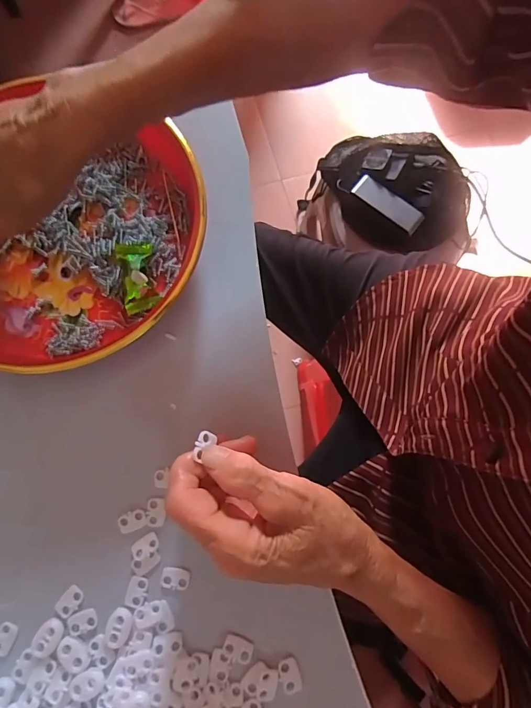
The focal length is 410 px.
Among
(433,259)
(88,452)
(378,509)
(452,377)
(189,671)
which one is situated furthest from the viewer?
(433,259)

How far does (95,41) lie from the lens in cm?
124.8

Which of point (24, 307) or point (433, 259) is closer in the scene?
point (24, 307)

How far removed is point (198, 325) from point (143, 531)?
14.5 centimetres

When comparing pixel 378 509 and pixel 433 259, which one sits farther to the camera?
pixel 433 259

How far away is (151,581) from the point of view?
26.2cm

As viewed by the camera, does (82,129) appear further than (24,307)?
No

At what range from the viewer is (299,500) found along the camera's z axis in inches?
8.25

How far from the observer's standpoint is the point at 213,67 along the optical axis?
217mm

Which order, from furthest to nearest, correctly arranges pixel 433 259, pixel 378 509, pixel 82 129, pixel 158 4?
pixel 158 4
pixel 433 259
pixel 378 509
pixel 82 129

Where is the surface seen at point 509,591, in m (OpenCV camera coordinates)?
(0.155, 0.150, 0.256)

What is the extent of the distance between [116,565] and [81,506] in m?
0.045

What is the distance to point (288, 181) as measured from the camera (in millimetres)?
1135

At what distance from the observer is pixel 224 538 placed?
206 mm

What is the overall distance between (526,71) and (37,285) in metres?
0.332

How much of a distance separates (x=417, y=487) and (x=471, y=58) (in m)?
0.330

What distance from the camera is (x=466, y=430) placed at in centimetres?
29.7

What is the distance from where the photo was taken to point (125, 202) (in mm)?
307

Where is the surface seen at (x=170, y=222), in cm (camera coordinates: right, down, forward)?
(-7.1, -9.9, 30.6)

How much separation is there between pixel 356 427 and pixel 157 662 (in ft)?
0.961

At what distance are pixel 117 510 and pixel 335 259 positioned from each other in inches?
15.49

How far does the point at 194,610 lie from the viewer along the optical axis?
0.848 ft

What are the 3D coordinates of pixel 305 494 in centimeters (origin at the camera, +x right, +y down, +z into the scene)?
(2.1, 7.4, 21.3)
